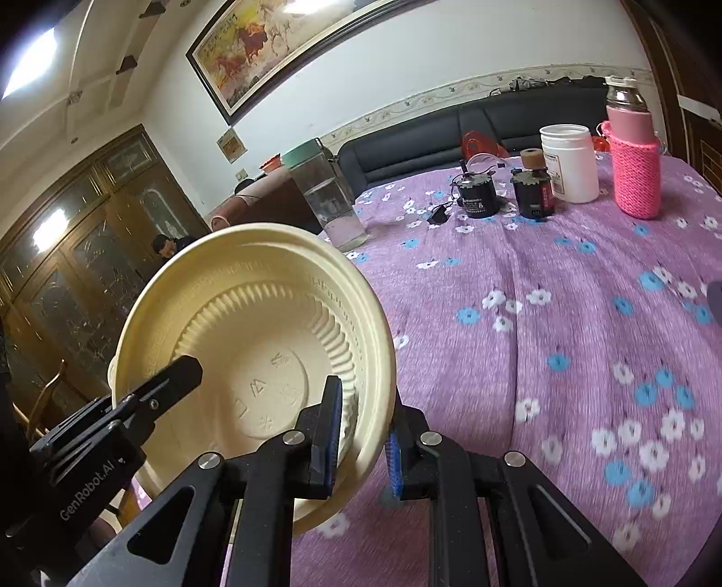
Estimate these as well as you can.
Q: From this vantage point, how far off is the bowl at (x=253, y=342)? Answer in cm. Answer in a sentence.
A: In camera coordinates, the bowl at (x=253, y=342) has a depth of 15.0 centimeters.
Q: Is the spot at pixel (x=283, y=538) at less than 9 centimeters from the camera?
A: Yes
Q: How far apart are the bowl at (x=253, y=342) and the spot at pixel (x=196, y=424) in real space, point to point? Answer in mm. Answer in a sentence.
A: Measured point to point, the bowl at (x=253, y=342) and the spot at pixel (x=196, y=424) are 61 millimeters apart.
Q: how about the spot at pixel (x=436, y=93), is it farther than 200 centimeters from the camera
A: No
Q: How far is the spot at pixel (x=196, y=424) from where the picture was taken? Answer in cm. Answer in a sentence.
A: Along the camera's viewing axis, the spot at pixel (x=196, y=424) is 13.0 centimeters out.
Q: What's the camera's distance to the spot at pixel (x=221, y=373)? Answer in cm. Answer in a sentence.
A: The spot at pixel (x=221, y=373) appears at a camera distance of 14.7 centimeters.
